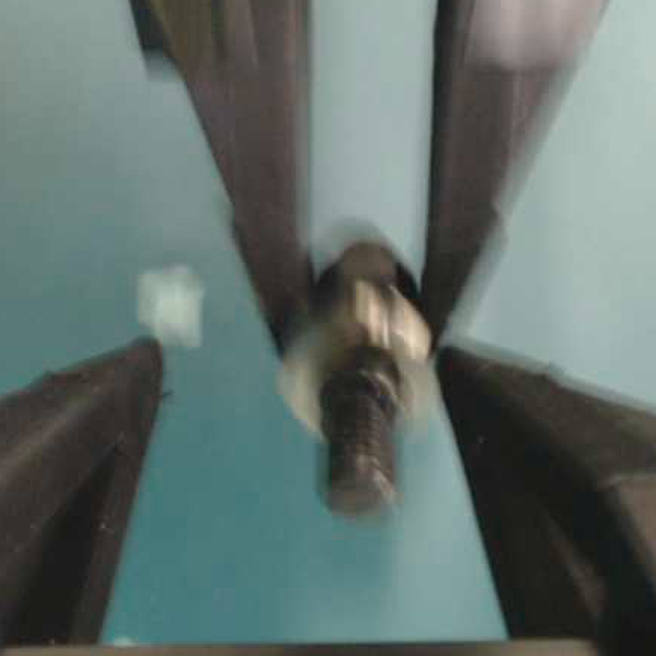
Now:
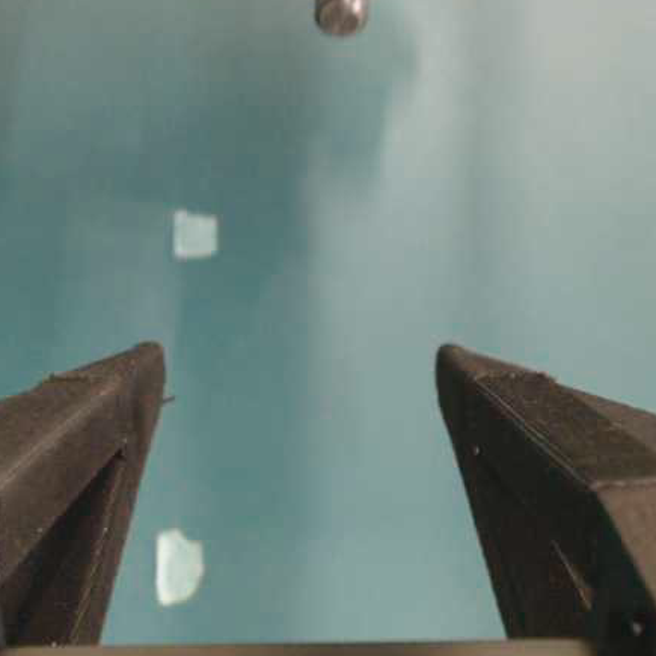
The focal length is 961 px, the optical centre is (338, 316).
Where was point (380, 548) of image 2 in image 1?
out of view
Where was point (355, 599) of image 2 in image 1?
out of view
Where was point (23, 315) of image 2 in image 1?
out of view
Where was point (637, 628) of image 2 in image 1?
on the gripper
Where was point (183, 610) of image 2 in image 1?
out of view
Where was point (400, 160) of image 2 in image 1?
[413, 517]
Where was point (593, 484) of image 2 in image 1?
on the gripper
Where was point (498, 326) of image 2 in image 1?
out of view
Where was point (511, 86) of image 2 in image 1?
hidden
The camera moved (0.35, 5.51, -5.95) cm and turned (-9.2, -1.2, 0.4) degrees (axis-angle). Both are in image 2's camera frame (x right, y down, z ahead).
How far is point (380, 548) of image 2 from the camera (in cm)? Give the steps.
Match in image 1: out of view, so can't triangulate
Depth ~ 24.3 cm
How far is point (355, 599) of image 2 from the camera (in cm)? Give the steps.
Match in image 1: out of view, so can't triangulate
Depth ~ 23.9 cm
